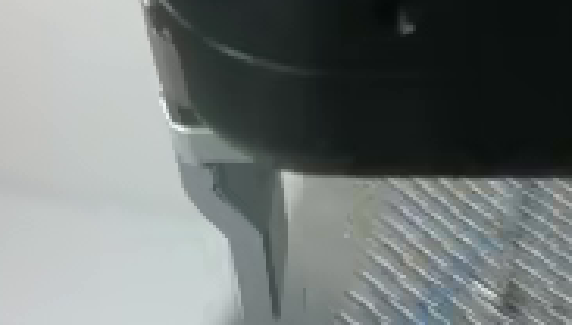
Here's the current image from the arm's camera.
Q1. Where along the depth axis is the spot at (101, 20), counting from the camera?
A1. around 165 centimetres

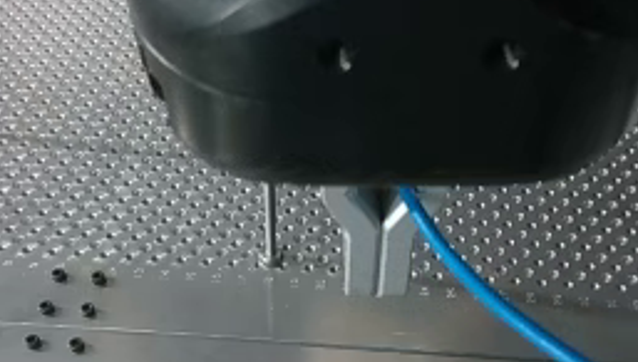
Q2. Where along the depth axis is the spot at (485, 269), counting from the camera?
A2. around 59 centimetres

